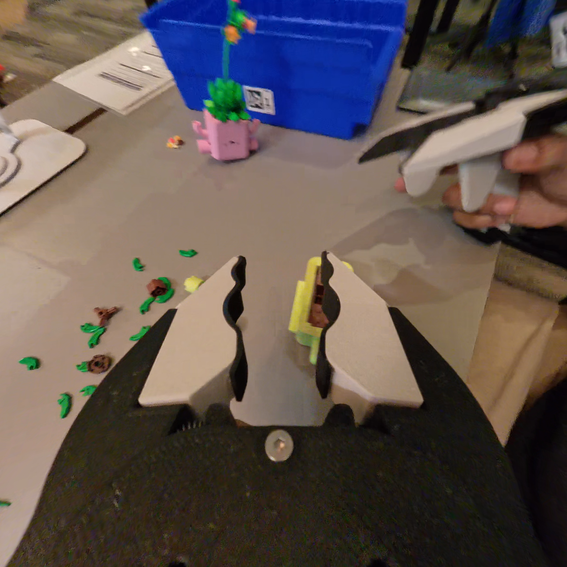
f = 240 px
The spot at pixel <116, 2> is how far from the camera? ~2.50 m.
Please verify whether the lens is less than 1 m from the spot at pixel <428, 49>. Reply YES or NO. NO.
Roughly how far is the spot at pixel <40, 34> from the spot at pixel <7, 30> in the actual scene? ~0.42 m.
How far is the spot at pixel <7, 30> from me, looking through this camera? ~2.31 m.
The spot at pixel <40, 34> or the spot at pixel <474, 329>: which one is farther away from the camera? The spot at pixel <40, 34>.
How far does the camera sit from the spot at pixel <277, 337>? ~0.21 m.
